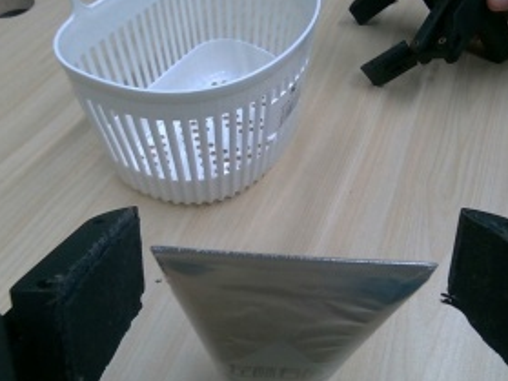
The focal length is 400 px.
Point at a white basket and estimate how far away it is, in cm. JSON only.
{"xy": [182, 53], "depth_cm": 30.1}
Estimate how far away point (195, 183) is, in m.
0.24
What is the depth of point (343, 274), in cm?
8.7
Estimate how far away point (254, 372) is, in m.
0.12
